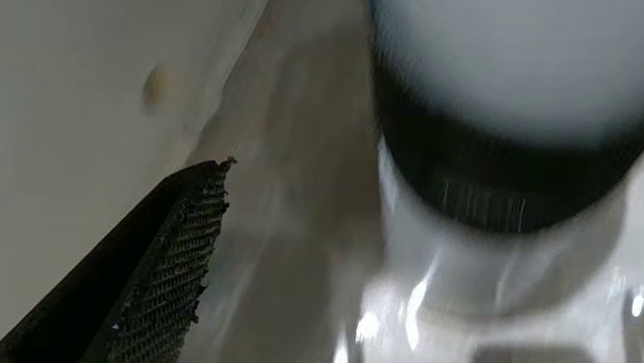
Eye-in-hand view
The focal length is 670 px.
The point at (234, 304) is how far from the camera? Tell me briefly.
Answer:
From the lens, the point at (234, 304) is about 0.274 meters away.
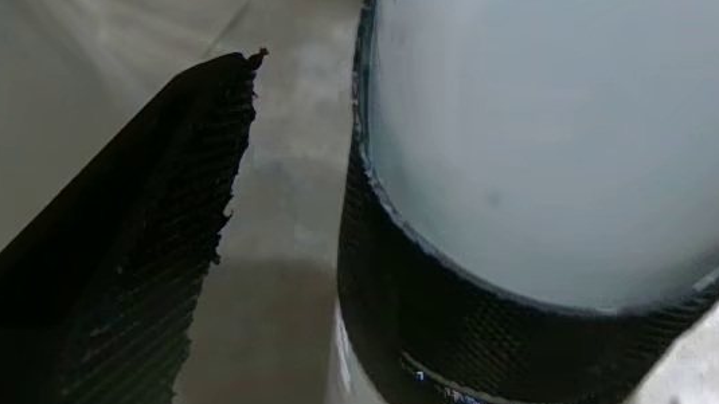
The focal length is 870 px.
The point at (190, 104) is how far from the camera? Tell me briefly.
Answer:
From the lens, the point at (190, 104) is about 0.107 meters away.
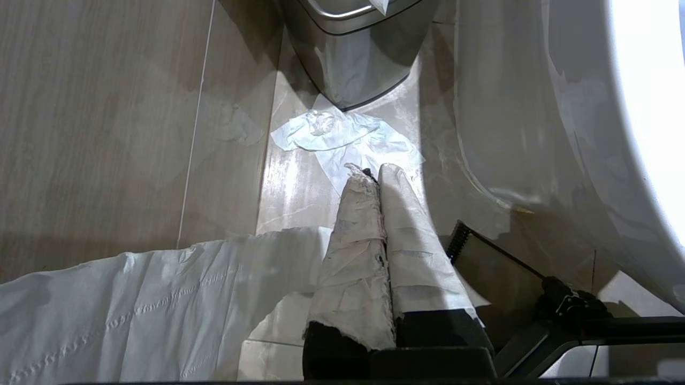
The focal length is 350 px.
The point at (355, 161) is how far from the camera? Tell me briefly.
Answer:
From the lens, the point at (355, 161) is about 0.606 meters away.
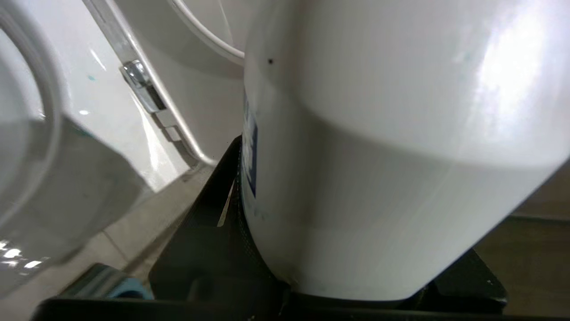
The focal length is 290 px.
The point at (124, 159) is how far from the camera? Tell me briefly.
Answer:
From the lens, the point at (124, 159) is about 0.299 meters away.
